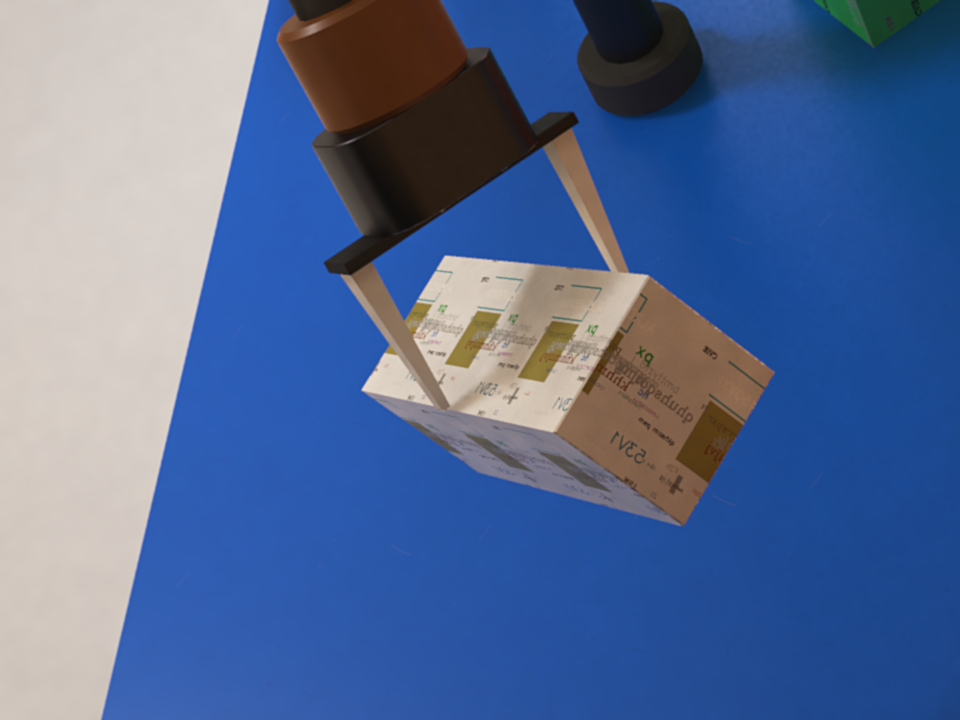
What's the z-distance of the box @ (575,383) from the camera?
1.11 metres or so.
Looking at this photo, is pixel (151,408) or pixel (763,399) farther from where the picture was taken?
Pixel (151,408) is further.
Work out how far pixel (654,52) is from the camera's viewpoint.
Pixel (654,52) sits about 1.70 metres away.
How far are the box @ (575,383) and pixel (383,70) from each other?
Roughly 0.16 metres.
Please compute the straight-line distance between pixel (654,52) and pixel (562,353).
~0.61 metres
